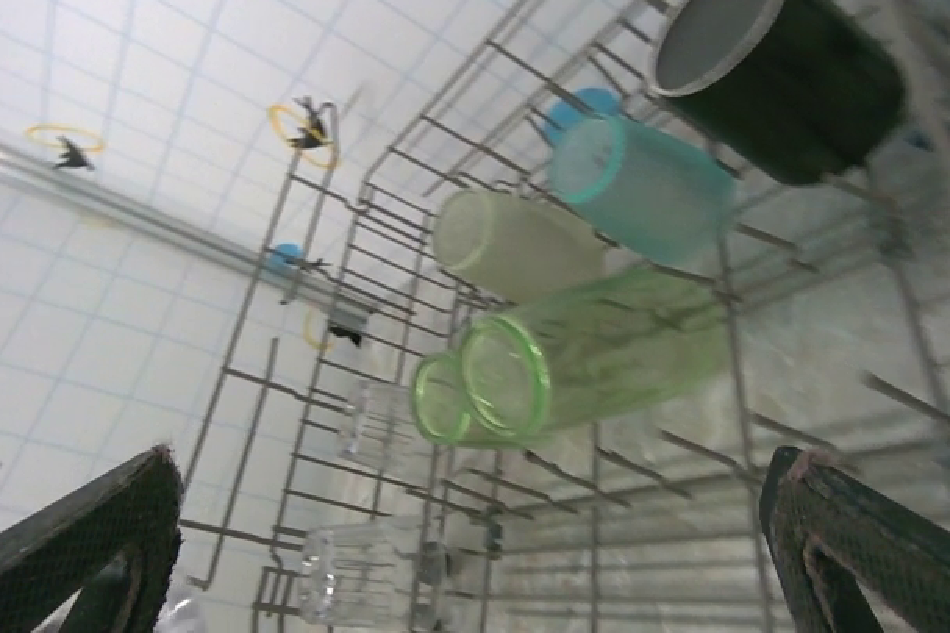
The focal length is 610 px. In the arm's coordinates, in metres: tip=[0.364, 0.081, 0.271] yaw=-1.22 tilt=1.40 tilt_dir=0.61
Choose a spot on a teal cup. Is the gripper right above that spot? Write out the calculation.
Teal cup: at (638, 188)
Where the gripper would land: right of the image
Offset right in the image ≈ -0.044 m
Offset up in the image ≈ 0.230 m
Image right, in the arm's axes = (cos(yaw), sin(yaw)) = (cos(-1.22), sin(-1.22)) = (0.344, -0.939)
Image up, in the arm's axes = (-sin(yaw), cos(yaw)) = (0.939, 0.344)
Move = offset right · image right + offset up · image up = -0.044 · (0.344, -0.939) + 0.230 · (0.939, 0.344) = (0.201, 0.120) m
New position = tip + move = (0.364, 0.081) + (0.201, 0.120) = (0.565, 0.201) m
Length of the move = √(0.201² + 0.120²) = 0.234 m
Lined up (within 0.02 m)? 0.234 ≥ 0.02, so no
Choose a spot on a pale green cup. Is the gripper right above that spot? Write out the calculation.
Pale green cup: at (513, 243)
Where the gripper would land: right of the image
Offset right in the image ≈ -0.136 m
Offset up in the image ≈ 0.262 m
Image right, in the arm's axes = (cos(yaw), sin(yaw)) = (cos(-1.22), sin(-1.22)) = (0.344, -0.939)
Image up, in the arm's axes = (-sin(yaw), cos(yaw)) = (0.939, 0.344)
Move = offset right · image right + offset up · image up = -0.136 · (0.344, -0.939) + 0.262 · (0.939, 0.344) = (0.199, 0.218) m
New position = tip + move = (0.364, 0.081) + (0.199, 0.218) = (0.563, 0.299) m
Length of the move = √(0.199² + 0.218²) = 0.295 m
Lined up (within 0.02 m)? 0.295 ≥ 0.02, so no
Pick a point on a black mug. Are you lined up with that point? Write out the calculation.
Black mug: at (771, 55)
Where the gripper would land: right of the image
Offset right in the image ≈ 0.050 m, after correcting for the viewing angle (in raw pixels, the point is left of the landing spot)
Offset up in the image ≈ 0.210 m
Image right, in the arm's axes = (cos(yaw), sin(yaw)) = (cos(-1.22), sin(-1.22)) = (0.344, -0.939)
Image up, in the arm's axes = (-sin(yaw), cos(yaw)) = (0.939, 0.344)
Move = offset right · image right + offset up · image up = 0.050 · (0.344, -0.939) + 0.210 · (0.939, 0.344) = (0.214, 0.025) m
New position = tip + move = (0.364, 0.081) + (0.214, 0.025) = (0.578, 0.106) m
Length of the move = √(0.214² + 0.025²) = 0.215 m
Lined up (within 0.02 m)? 0.215 ≥ 0.02, so no
